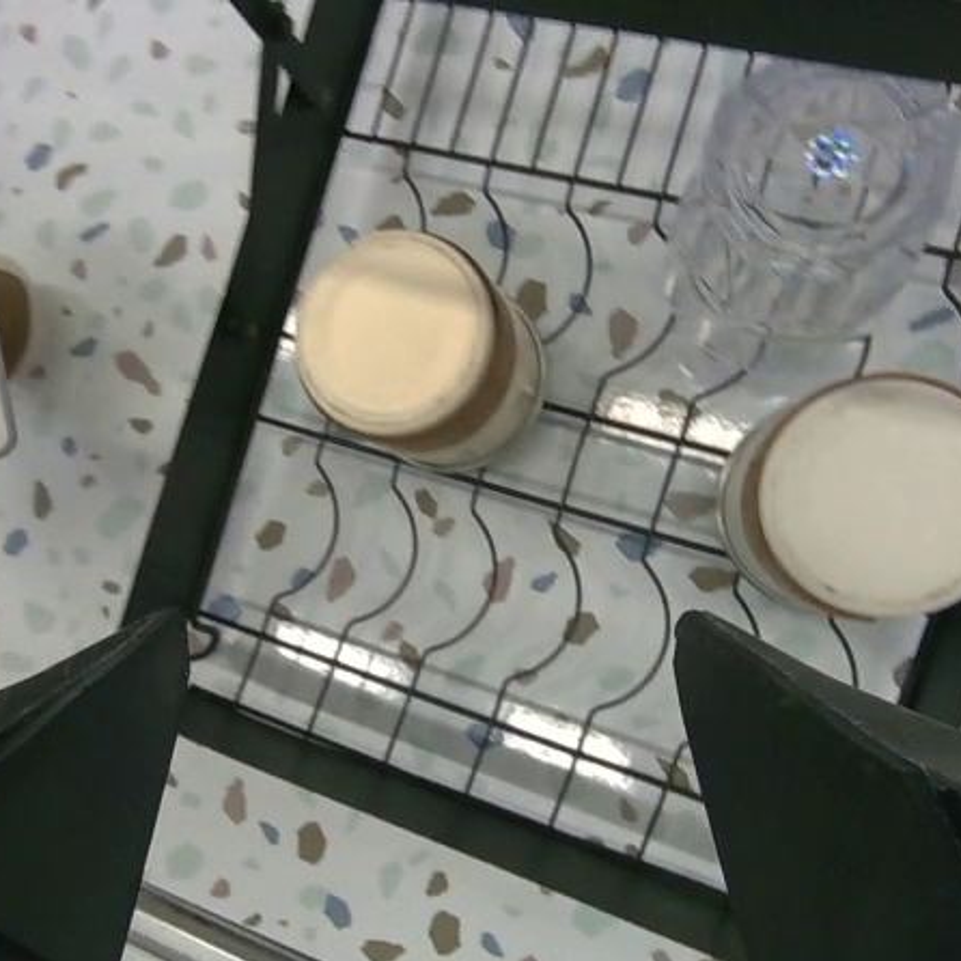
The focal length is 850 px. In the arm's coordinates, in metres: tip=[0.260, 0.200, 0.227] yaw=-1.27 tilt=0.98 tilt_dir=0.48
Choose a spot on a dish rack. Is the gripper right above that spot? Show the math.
Dish rack: at (432, 647)
Spot straight below the gripper: (570, 613)
Gap right in the picture ~ -0.060 m
Gap up in the picture ~ -0.015 m
Picture right, in the arm's axes = (cos(yaw), sin(yaw)) = (cos(-1.27), sin(-1.27)) = (0.296, -0.955)
Picture up, in the arm's axes = (-sin(yaw), cos(yaw)) = (0.955, 0.296)
Move = gap right * picture right + gap up * picture up = -0.060 * (0.296, -0.955) + (-0.015) * (0.955, 0.296) = (-0.032, 0.053) m
Goal = tip + move = (0.260, 0.200) + (-0.032, 0.053) = (0.228, 0.253) m
Length of the move = sqrt((-0.032)**2 + 0.053**2) = 0.062 m
Lined up (within 0.02 m)? 0.062 >= 0.02, so no
